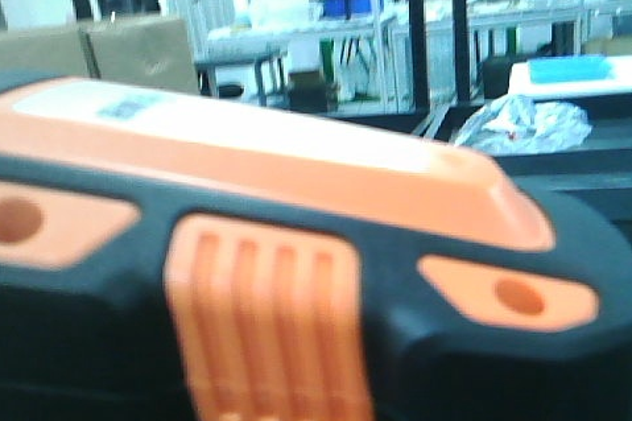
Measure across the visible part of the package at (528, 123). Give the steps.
Actual size ≈ 29.4 cm
Endpoints: (463, 126), (588, 121)
Size in pixels = sqrt((588 - 463)^2 + (126 - 121)^2) = 125 px
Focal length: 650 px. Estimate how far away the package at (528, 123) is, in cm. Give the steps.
Distance = focal length * actual size / size in pixels = 650 * 29.4 / 125 = 152.9 cm
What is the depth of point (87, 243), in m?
0.07
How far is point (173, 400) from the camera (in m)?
0.07
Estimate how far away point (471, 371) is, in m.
0.07
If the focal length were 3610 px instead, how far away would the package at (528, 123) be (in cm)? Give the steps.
Distance = focal length * actual size / size in pixels = 3610 * 29.4 / 125 = 849.1 cm
